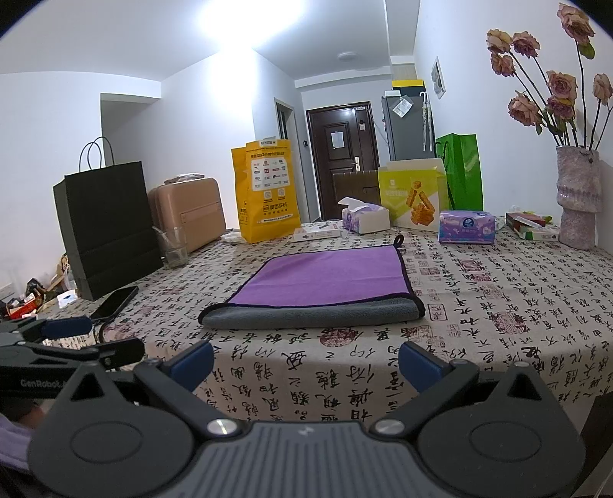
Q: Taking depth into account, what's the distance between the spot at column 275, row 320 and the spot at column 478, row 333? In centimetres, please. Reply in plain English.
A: roughly 25.2 cm
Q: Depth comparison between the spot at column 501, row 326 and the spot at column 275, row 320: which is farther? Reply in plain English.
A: The spot at column 275, row 320 is further.
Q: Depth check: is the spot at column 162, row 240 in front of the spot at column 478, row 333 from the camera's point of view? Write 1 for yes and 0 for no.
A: 0
